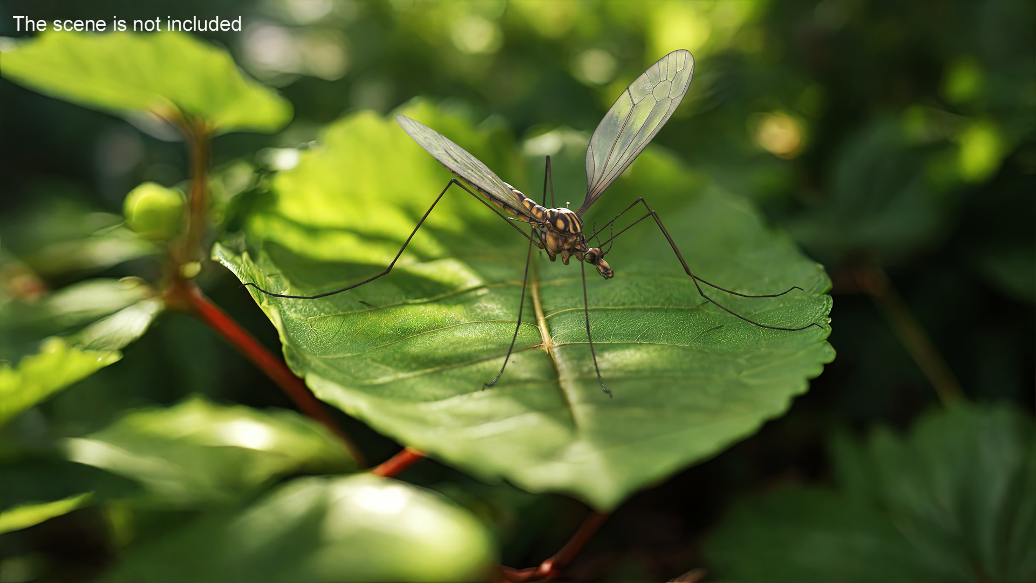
Range to the crane fly at pixel (600, 173)? Answer: I'd estimate 9.4 centimeters.
Please compute the straight-line distance between the crane fly at pixel (600, 173) and the green leaf at pixel (476, 300). Answer: Roughly 2.6 centimeters.
I want to know how far the green leaf at pixel (476, 300) is from the camera. Answer: The green leaf at pixel (476, 300) sits about 7.8 centimeters away.
